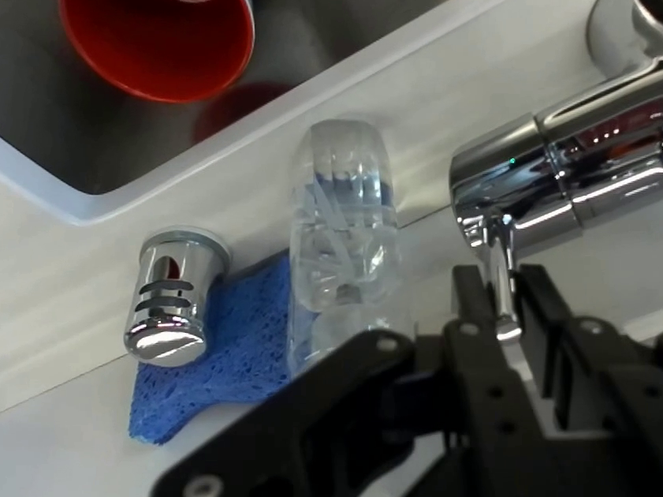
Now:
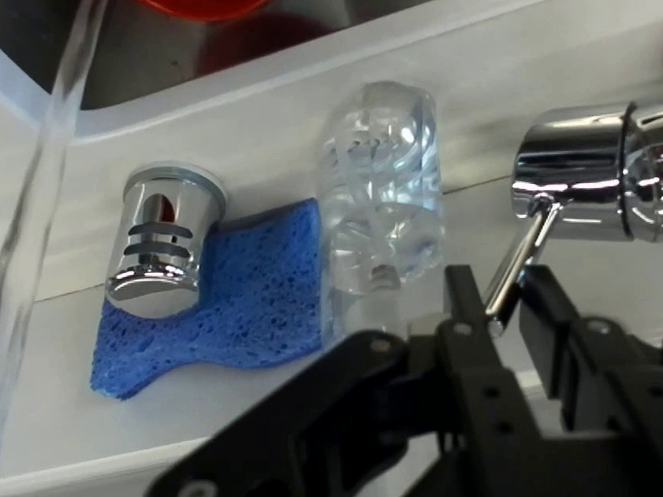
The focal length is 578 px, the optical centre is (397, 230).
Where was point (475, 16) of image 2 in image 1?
[399, 56]
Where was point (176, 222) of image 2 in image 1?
[181, 278]
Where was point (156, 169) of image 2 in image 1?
[162, 234]
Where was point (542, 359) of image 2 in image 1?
on the gripper
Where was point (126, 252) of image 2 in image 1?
[138, 308]
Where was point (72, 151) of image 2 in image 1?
[92, 231]
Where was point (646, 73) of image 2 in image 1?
[576, 76]
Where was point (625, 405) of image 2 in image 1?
on the gripper
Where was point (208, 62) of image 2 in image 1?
[196, 137]
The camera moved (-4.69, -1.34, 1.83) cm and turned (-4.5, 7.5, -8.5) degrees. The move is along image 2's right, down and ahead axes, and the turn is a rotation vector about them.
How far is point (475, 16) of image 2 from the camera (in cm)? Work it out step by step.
In image 1: (399, 56)
Lens distortion: small
Without the rotation = (399, 56) rotated by (4.5, -7.5, 8.5) degrees = (352, 1)
Shift in x = 352 − 475 = -123 px
Pixels from centre = 352 − 397 = -45 px
Depth = (focal length × move right − pixels from centre × move ahead) ÷ shift = (578 × (-4.69) − (-45) × 1.83) ÷ (-123) = (-2710.82 − (-82.35)) ÷ (-123) = -2628.47 ÷ (-123) = 21.4 cm
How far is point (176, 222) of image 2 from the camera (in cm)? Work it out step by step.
In image 1: (181, 278)
Lens distortion: small
Without the rotation = (181, 278) rotated by (4.5, -7.5, 8.5) degrees = (89, 194)
Shift in x = 89 − 176 = -87 px
Pixels from centre = 89 − 397 = -308 px
Depth = (focal length × move right − pixels from centre × move ahead) ÷ shift = (578 × (-4.69) − (-308) × 1.83) ÷ (-87) = (-2710.82 − (-563.64)) ÷ (-87) = -2147.18 ÷ (-87) = 24.7 cm
